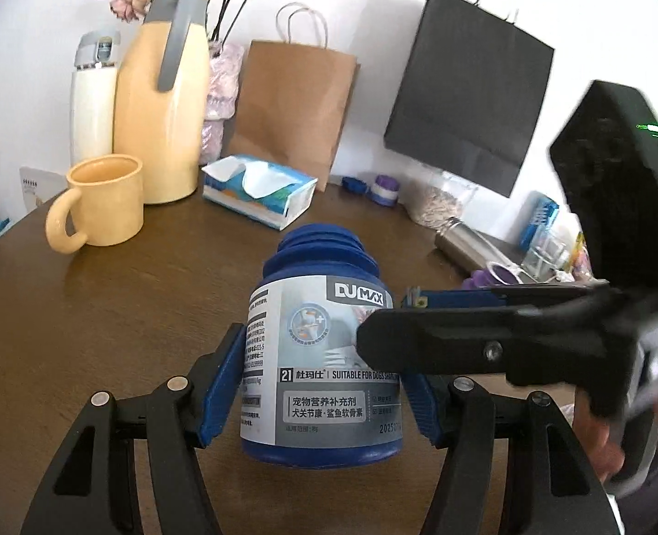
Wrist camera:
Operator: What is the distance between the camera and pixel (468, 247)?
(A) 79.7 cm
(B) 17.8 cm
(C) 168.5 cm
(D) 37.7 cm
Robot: (D) 37.7 cm
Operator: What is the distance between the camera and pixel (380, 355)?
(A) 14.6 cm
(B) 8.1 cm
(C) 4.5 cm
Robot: (B) 8.1 cm
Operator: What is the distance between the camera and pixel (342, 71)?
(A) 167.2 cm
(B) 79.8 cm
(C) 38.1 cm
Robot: (C) 38.1 cm
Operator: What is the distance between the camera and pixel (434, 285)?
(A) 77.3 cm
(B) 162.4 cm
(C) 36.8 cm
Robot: (C) 36.8 cm
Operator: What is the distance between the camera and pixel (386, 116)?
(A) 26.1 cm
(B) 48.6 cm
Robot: (B) 48.6 cm
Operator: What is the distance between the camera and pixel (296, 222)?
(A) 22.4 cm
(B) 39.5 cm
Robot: (B) 39.5 cm
